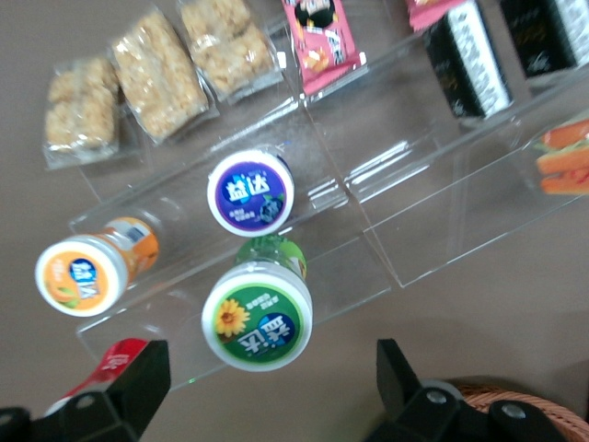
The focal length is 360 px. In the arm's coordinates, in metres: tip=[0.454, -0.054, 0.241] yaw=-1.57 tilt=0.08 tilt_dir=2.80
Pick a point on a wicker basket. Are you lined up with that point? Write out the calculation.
Wicker basket: pixel (479, 396)
Spot straight below the gripper: (280, 320)
Offset right in the picture ≈ 0.204 m
Offset up in the picture ≈ -0.193 m
Picture right, in the arm's axes = (cos(yaw), sin(yaw)) = (cos(-1.57), sin(-1.57)) = (0.001, -1.000)
Picture up, in the arm's axes = (-sin(yaw), cos(yaw)) = (1.000, 0.001)
Move = offset right × picture right + offset up × picture up = 0.204 × (0.001, -1.000) + (-0.193) × (1.000, 0.001) = (-0.193, -0.204) m
Goal = tip + move = (0.454, -0.054) + (-0.193, -0.204) = (0.261, -0.258) m
Length of the move = √((-0.193)² + (-0.204)²) = 0.281 m
Lined up (within 0.02 m)? 0.281 ≥ 0.02, so no
